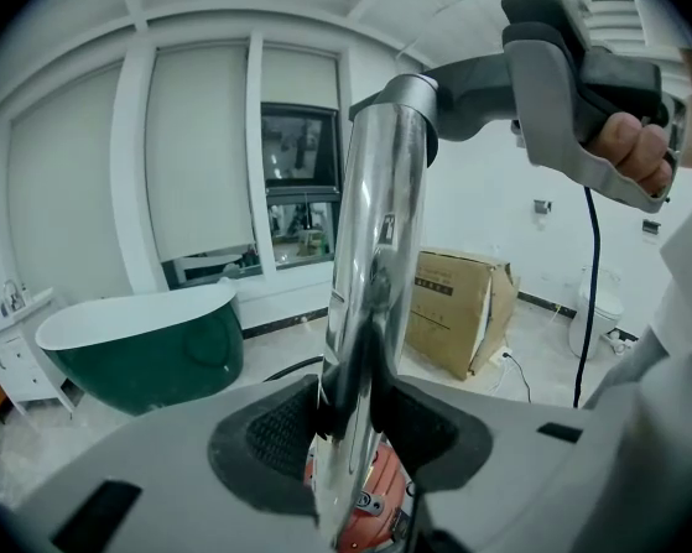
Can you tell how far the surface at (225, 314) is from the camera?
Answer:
881 millimetres
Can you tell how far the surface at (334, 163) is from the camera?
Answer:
1634 millimetres
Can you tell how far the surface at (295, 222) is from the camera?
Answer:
1627 millimetres
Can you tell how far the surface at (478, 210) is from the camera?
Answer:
1835 millimetres
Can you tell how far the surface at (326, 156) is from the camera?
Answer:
1578 millimetres
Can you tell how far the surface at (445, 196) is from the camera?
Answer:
2081 millimetres
